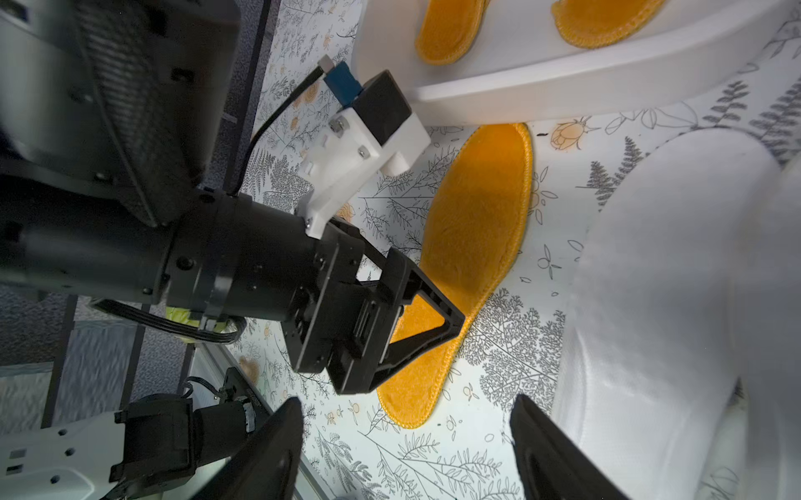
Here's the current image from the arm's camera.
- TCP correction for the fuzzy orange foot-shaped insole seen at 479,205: 5.5 cm to the right, 2.4 cm up.
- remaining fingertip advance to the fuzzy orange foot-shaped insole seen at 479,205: 13.9 cm.
